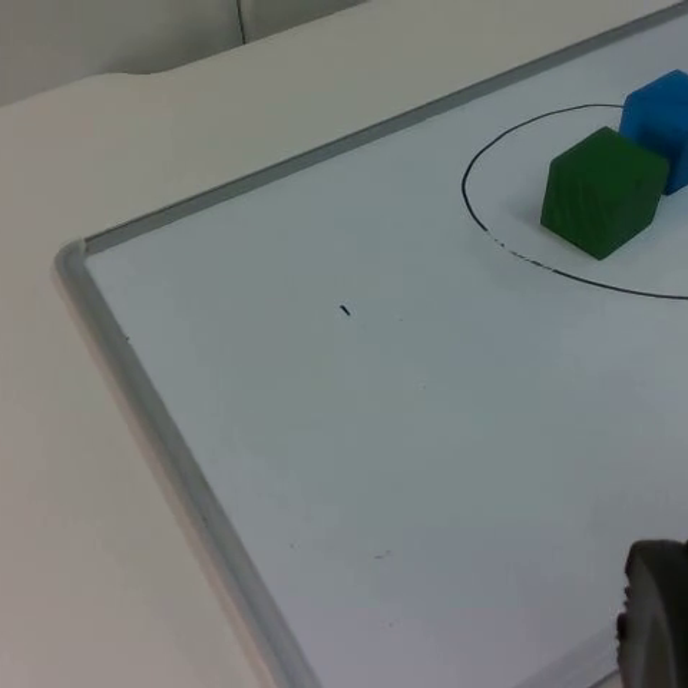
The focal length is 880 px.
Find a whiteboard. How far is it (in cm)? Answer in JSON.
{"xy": [437, 430], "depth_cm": 46.6}
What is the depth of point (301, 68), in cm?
71.1
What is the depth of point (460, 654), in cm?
38.7
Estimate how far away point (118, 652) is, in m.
0.397
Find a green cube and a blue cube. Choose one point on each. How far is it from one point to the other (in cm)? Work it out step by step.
Green cube: pixel (607, 185), depth ≈ 50.9 cm
Blue cube: pixel (680, 118), depth ≈ 54.5 cm
Offset across the image ≈ 7.3 cm
Depth offset = 54.5 − 50.9 = 3.6 cm
Straight-line distance = √(offset across the image² + depth offset²) = √(7.3² + 3.6²) = 8.1 cm
